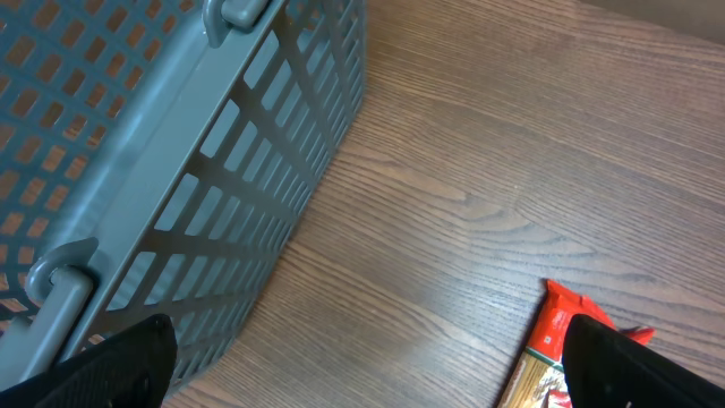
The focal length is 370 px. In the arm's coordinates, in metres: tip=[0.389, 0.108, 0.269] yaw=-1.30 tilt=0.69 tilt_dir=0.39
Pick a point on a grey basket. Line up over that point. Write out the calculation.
Grey basket: pixel (175, 125)
Going straight down, the gripper lands at: (389, 303)
Gap right in the image ≈ -0.073 m
Gap up in the image ≈ 0.070 m
Image right, in the arm's axes = (cos(yaw), sin(yaw)) = (cos(-1.30), sin(-1.30)) = (0.267, -0.964)
Image up, in the arm's axes = (-sin(yaw), cos(yaw)) = (0.964, 0.267)
Move = gap right × image right + gap up × image up = -0.073 × (0.267, -0.964) + 0.070 × (0.964, 0.267) = (0.048, 0.089) m
Goal = tip + move = (0.389, 0.108) + (0.048, 0.089) = (0.437, 0.197) m
Length of the move = √(0.048² + 0.089²) = 0.101 m
Lined up before moving (within 0.02 m)? 0.101 ≥ 0.02, so no
